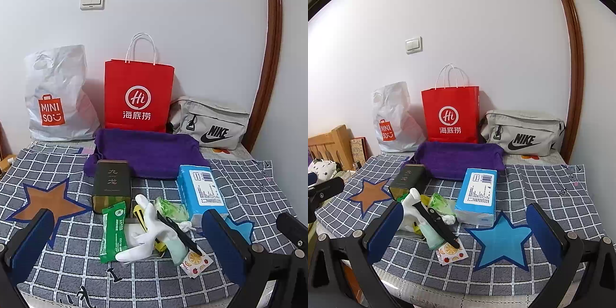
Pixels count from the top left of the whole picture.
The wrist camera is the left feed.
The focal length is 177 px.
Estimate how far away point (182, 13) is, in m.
0.477
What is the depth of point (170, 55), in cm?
58.1
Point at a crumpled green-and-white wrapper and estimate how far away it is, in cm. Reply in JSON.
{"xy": [170, 207], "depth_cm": 33.9}
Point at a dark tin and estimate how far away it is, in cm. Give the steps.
Location: (111, 184)
Opposite edges: (92, 186), (130, 187)
Apparent span = √((130 - 92)² + (187 - 186)²) = 38 px
Actual span ≈ 7.9 cm
Distance = focal length · actual span / apparent span = 177 · 7.9 / 38 = 36.8 cm
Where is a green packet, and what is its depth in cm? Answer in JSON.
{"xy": [113, 230], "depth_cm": 30.3}
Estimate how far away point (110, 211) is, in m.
0.345
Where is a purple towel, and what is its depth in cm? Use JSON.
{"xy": [146, 153], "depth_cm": 57.3}
